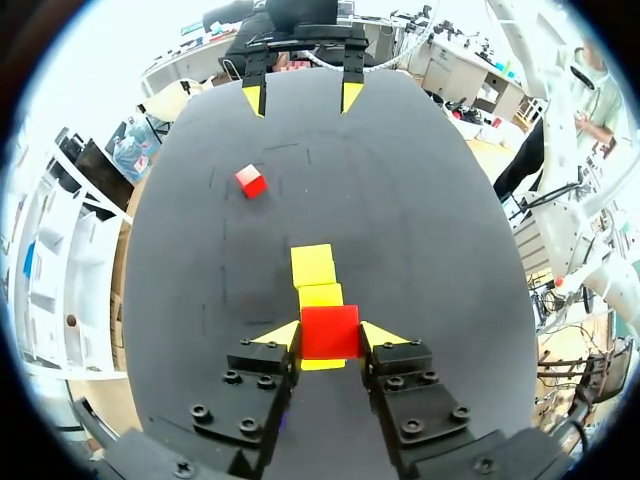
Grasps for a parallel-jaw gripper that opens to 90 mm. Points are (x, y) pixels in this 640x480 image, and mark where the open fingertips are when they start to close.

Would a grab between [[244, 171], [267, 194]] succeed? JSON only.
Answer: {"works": true}

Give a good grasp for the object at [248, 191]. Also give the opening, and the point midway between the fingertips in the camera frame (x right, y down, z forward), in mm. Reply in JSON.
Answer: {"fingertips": [[237, 195], [266, 175]], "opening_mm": 52, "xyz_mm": [-112, -86, 280]}

